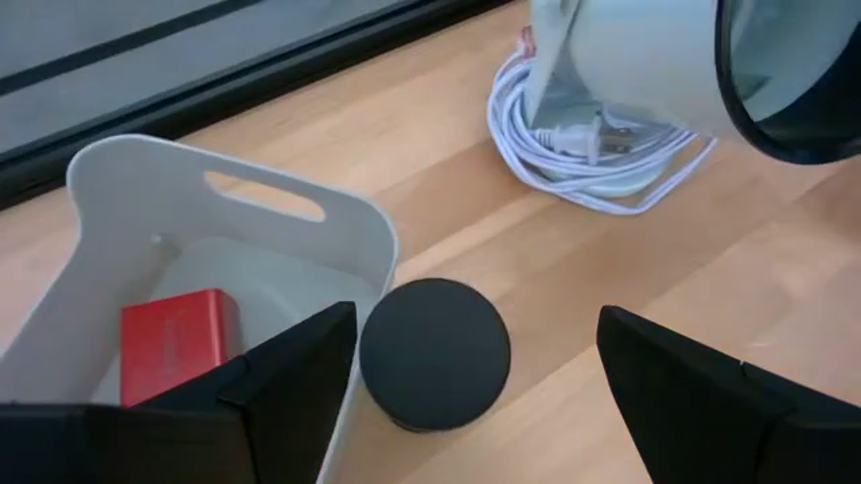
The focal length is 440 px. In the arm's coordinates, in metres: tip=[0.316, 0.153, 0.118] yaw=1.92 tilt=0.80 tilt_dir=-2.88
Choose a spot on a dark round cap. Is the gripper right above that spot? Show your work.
Dark round cap: at (436, 352)
Spot straight below the gripper: (460, 346)
Offset right in the image ≈ -0.007 m
Offset up in the image ≈ -0.002 m
Image right, in the arm's axes = (cos(yaw), sin(yaw)) = (cos(1.92), sin(1.92)) = (-0.342, 0.940)
Image up, in the arm's axes = (-sin(yaw), cos(yaw)) = (-0.940, -0.342)
Move = offset right × image right + offset up × image up = -0.007 × (-0.342, 0.940) + (-0.002) × (-0.940, -0.342) = (0.004, -0.006) m
New position = tip + move = (0.316, 0.153) + (0.004, -0.006) = (0.320, 0.147) m
Length of the move = √(0.004² + (-0.006)²) = 0.007 m
Lined up (within 0.02 m)? 0.007 < 0.02, so yes
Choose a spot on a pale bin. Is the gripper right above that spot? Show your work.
Pale bin: at (242, 256)
Spot straight below the gripper: (460, 346)
Offset right in the image ≈ -0.107 m
Offset up in the image ≈ 0.070 m
Image right, in the arm's axes = (cos(yaw), sin(yaw)) = (cos(1.92), sin(1.92)) = (-0.342, 0.940)
Image up, in the arm's axes = (-sin(yaw), cos(yaw)) = (-0.940, -0.342)
Move = offset right × image right + offset up × image up = -0.107 × (-0.342, 0.940) + 0.070 × (-0.940, -0.342) = (-0.029, -0.125) m
New position = tip + move = (0.316, 0.153) + (-0.029, -0.125) = (0.287, 0.028) m
Length of the move = √((-0.029)² + (-0.125)²) = 0.128 m
Lined up (within 0.02 m)? 0.128 ≥ 0.02, so no
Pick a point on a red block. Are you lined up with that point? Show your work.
Red block: at (180, 342)
Spot straight below the gripper: (460, 346)
Offset right in the image ≈ -0.117 m
Offset up in the image ≈ 0.016 m
Image right, in the arm's axes = (cos(yaw), sin(yaw)) = (cos(1.92), sin(1.92)) = (-0.342, 0.940)
Image up, in the arm's axes = (-sin(yaw), cos(yaw)) = (-0.940, -0.342)
Move = offset right × image right + offset up × image up = -0.117 × (-0.342, 0.940) + 0.016 × (-0.940, -0.342) = (0.025, -0.115) m
New position = tip + move = (0.316, 0.153) + (0.025, -0.115) = (0.341, 0.038) m
Length of the move = √(0.025² + (-0.115)²) = 0.118 m
Lined up (within 0.02 m)? 0.118 ≥ 0.02, so no
